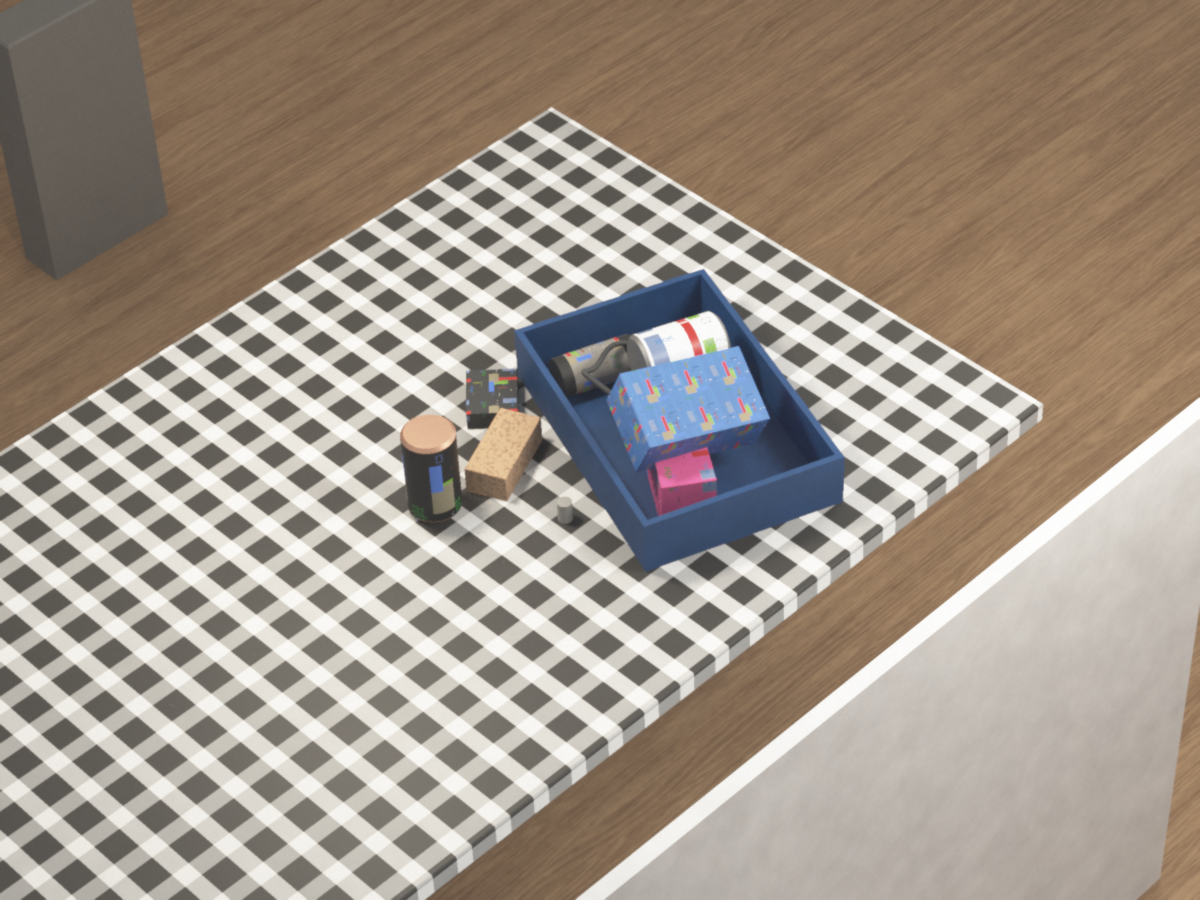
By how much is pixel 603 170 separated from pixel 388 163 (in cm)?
124.5

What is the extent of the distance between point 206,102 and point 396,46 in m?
0.36

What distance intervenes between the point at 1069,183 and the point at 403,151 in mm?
1147

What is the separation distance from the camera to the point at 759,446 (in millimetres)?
3724

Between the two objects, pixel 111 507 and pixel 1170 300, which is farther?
pixel 1170 300

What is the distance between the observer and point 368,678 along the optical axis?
11.414 ft

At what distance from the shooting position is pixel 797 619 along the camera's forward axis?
14.765 feet

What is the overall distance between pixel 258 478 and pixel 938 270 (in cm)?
168.0

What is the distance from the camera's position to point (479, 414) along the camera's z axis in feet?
12.30

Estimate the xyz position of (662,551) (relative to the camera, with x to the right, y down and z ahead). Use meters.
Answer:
(0.073, 0.118, 3.573)

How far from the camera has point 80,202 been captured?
16.590ft

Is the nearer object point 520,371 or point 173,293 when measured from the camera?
point 520,371

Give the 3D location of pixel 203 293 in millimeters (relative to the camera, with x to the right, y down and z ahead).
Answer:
(-656, -259, 5076)

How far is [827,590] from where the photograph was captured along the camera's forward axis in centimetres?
454.0

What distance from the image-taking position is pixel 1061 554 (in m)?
3.40

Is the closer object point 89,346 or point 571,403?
point 571,403

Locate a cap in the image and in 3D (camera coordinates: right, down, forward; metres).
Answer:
[564,510], at (-0.042, 0.072, 3.629)

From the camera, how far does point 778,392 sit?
3720 millimetres
